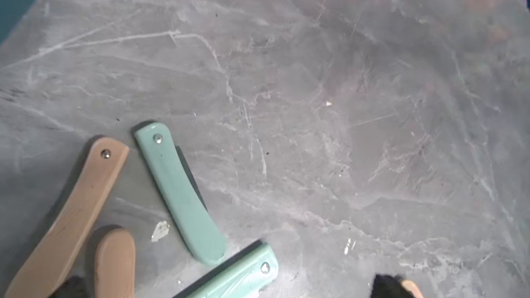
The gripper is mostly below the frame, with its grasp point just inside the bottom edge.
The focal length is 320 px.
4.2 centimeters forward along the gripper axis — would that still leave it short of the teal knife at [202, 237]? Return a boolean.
True
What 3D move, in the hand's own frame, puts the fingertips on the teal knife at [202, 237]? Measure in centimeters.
2.2 centimeters left, 7.6 centimeters down, 9.1 centimeters forward.
